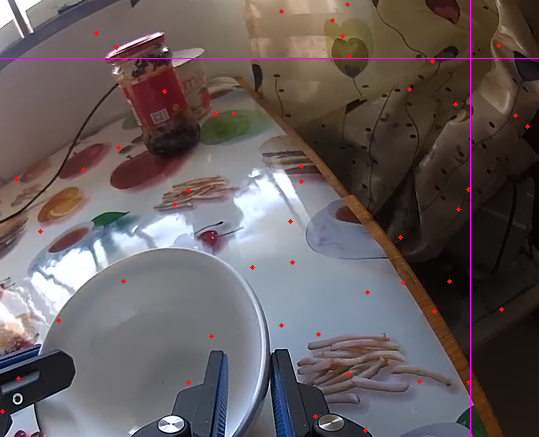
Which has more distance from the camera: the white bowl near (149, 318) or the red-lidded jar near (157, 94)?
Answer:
The red-lidded jar.
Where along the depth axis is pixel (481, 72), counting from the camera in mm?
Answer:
334 mm.
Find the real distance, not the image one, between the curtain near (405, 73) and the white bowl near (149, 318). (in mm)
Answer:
382 mm.
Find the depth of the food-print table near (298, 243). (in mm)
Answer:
216 mm.
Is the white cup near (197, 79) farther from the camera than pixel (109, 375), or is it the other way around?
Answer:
The white cup near (197, 79).
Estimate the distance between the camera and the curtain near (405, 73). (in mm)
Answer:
351 mm.
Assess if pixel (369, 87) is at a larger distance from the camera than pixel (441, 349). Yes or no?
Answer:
Yes.
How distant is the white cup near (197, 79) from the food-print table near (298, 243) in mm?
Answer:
281 mm.
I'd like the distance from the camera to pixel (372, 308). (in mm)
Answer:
170 mm.
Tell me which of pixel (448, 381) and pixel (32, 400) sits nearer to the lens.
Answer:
Pixel (32, 400).
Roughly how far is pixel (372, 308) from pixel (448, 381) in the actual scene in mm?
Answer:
59 mm.
